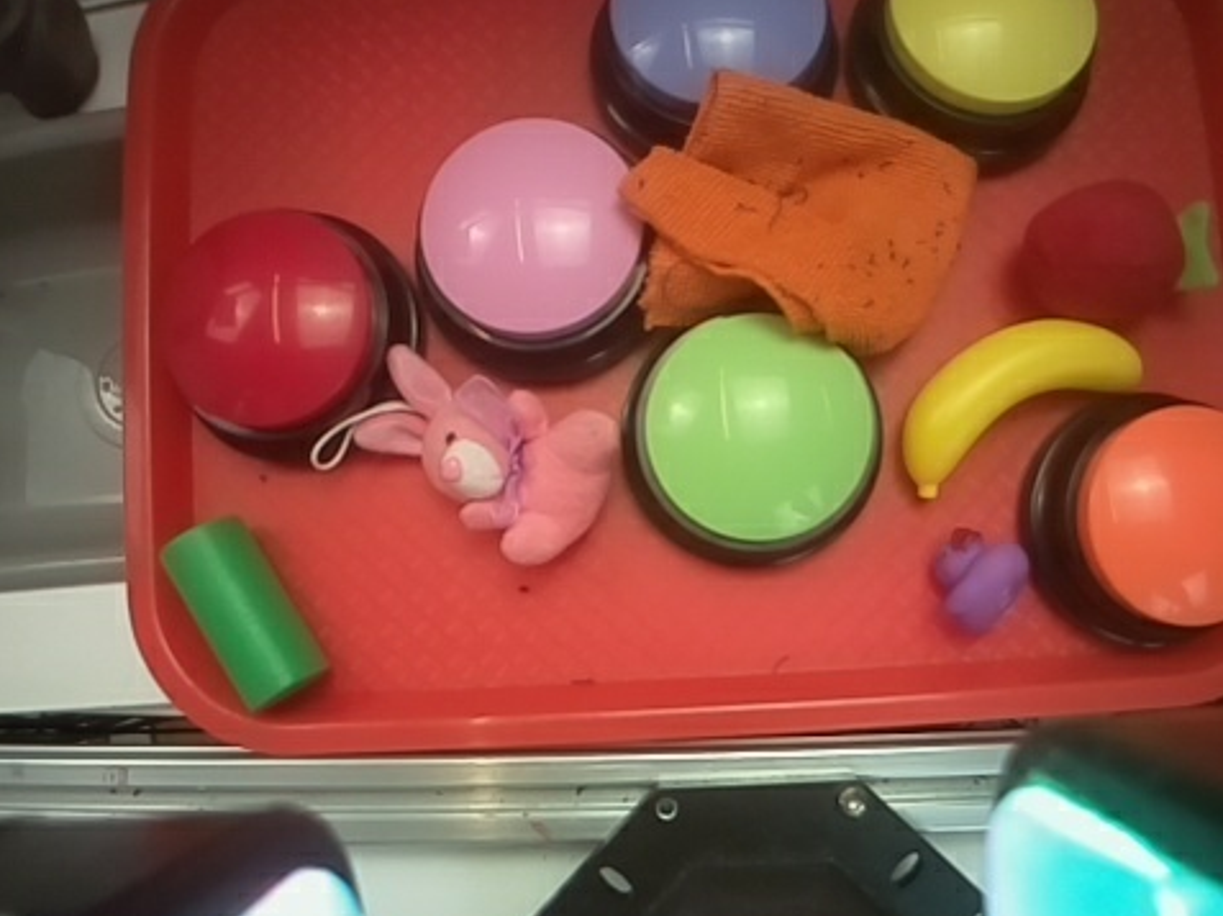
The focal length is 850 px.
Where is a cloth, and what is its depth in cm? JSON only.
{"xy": [808, 203], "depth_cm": 27.9}
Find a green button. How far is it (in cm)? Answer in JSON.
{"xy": [760, 432], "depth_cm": 26.4}
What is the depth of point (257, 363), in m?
0.27
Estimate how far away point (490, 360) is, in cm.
28.3
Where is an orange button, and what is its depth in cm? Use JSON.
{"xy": [1180, 511], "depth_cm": 25.9}
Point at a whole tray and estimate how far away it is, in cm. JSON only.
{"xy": [398, 670], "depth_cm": 28.6}
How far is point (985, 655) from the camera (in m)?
0.29
